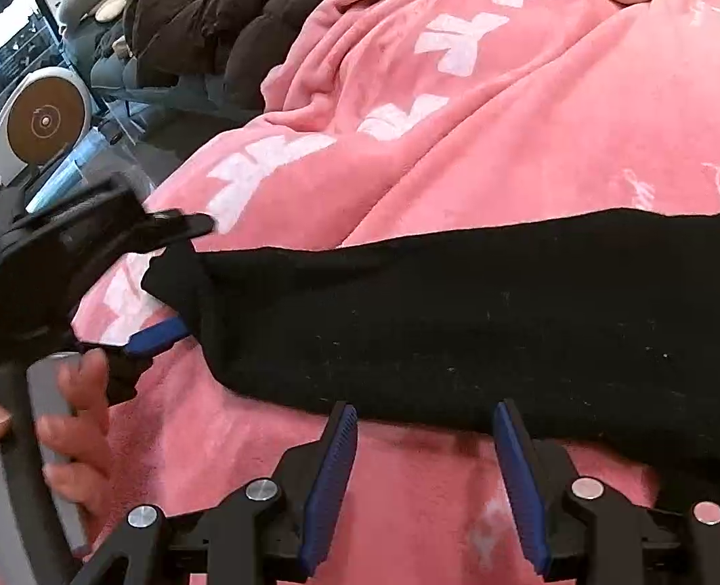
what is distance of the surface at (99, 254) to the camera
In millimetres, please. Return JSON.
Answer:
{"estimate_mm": 164}
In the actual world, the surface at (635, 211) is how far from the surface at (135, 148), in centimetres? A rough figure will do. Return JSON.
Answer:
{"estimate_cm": 195}
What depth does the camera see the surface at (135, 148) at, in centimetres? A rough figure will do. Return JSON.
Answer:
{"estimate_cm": 161}
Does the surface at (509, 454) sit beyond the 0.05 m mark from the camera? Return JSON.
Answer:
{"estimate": true}
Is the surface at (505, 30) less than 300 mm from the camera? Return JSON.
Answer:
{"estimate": false}
